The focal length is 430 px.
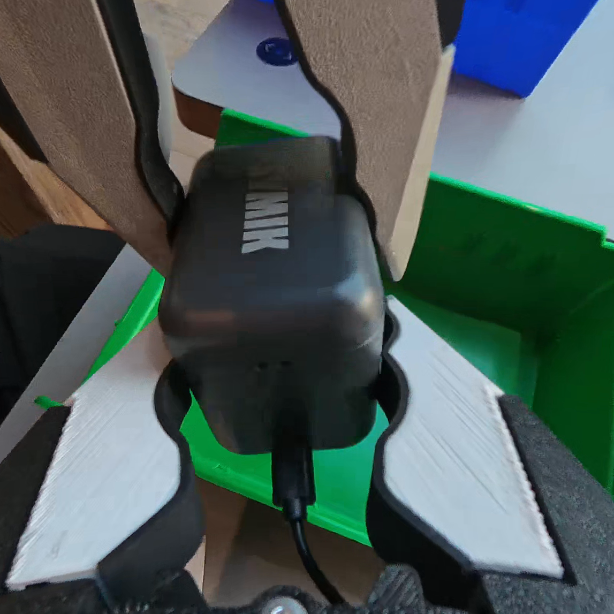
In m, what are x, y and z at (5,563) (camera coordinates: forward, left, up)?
(0.056, 0.043, -0.037)

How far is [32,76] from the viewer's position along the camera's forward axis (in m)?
0.087

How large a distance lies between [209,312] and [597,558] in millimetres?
75

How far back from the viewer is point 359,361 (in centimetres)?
9.2

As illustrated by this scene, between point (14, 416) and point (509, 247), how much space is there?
35.1 cm

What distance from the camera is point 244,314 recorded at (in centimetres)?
8.4

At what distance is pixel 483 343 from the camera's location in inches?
13.20

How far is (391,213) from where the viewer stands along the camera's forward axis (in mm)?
110

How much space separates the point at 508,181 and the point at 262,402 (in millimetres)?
288

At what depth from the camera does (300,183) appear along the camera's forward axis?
0.359 ft

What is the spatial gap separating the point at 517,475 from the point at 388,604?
3.4 centimetres

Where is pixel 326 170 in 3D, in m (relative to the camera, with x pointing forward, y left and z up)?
(0.113, -0.004, 0.034)

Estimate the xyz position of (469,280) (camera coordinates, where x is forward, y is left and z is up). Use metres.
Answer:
(0.324, -0.117, 0.017)

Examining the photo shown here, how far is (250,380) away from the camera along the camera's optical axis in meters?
0.094

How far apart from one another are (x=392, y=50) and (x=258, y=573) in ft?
0.885

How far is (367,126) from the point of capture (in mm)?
95

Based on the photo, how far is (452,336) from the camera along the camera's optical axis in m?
0.336
